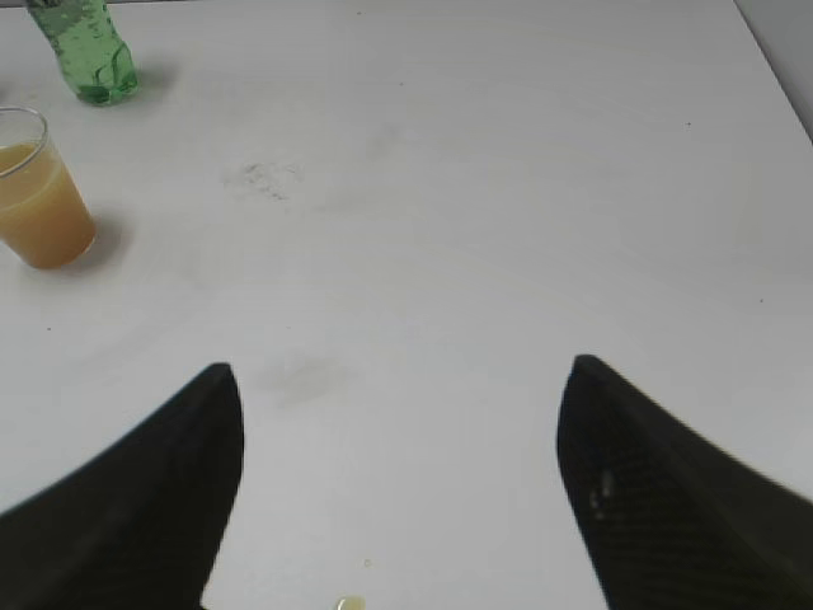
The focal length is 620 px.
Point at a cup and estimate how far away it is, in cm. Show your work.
Pixel: (38, 191)
Edge pixels: (48, 132), (48, 268)
Size in pixels = 268 - 132 = 136 px
Physical size ~ 9.4 cm
Distance from the camera = focal length * physical size / size in pixels = 620 * 9.4 / 136 = 42.9 cm
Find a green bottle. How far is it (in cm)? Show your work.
Pixel: (87, 52)
Edge pixels: (57, 59), (114, 28)
Size in pixels = sqrt((114 - 57)**2 + (59 - 28)**2) = 65 px
Physical size ~ 5.3 cm
Distance from the camera = focal length * physical size / size in pixels = 620 * 5.3 / 65 = 50.6 cm
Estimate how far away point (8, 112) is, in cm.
42.2
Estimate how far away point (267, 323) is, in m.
0.402
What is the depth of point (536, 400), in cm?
36.1
